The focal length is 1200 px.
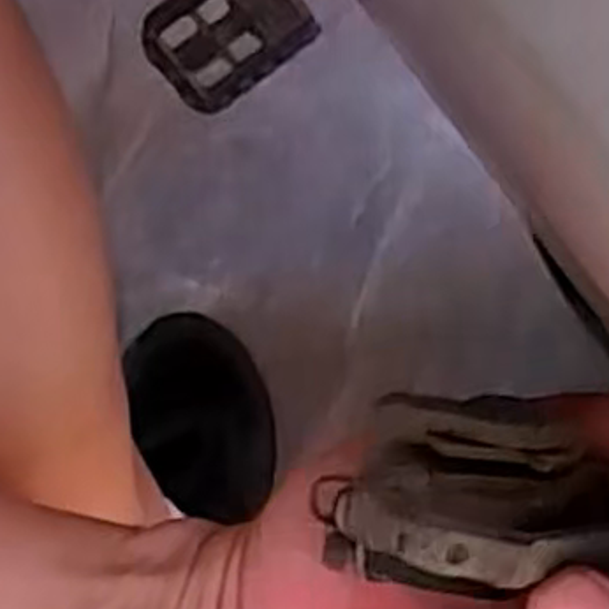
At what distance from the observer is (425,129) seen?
77.6 cm

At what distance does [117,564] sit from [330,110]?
0.527 metres

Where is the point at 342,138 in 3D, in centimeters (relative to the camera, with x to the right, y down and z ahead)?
(2.5, -10.9, 78.9)

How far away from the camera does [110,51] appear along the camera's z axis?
2.834 feet

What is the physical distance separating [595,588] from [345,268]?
519 mm

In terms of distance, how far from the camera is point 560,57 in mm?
181

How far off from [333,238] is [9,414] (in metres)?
0.352

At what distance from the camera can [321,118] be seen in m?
0.796

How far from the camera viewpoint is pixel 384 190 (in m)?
0.771

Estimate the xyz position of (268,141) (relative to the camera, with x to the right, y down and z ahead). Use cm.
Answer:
(-2.3, -10.8, 80.3)

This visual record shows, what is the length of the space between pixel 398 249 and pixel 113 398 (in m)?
0.316

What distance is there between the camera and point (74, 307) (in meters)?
0.446

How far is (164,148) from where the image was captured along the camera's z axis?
2.688ft

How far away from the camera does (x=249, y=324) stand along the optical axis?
0.759 meters

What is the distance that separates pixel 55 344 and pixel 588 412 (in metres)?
0.216

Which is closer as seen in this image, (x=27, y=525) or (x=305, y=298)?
(x=27, y=525)

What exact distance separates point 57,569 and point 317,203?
0.494 meters

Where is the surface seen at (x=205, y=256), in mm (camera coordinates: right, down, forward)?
(-63, -31, 773)

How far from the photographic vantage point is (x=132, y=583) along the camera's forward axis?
0.306 meters
